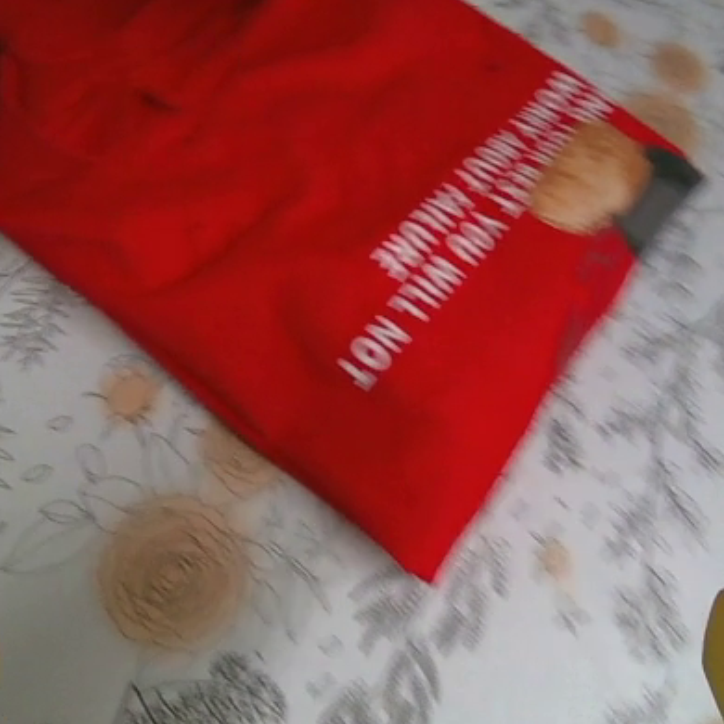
finger-to-red cloth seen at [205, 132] gap: 18.4 cm
